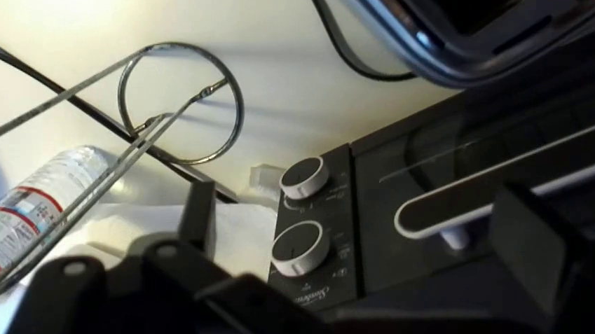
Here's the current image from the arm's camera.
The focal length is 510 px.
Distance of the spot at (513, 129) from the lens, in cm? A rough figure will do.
37
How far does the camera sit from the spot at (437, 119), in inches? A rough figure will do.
16
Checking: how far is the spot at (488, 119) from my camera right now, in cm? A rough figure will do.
39
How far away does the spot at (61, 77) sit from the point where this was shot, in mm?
490
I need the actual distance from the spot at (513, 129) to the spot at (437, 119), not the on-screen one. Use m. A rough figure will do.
0.06
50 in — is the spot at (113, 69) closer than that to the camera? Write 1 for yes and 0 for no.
1
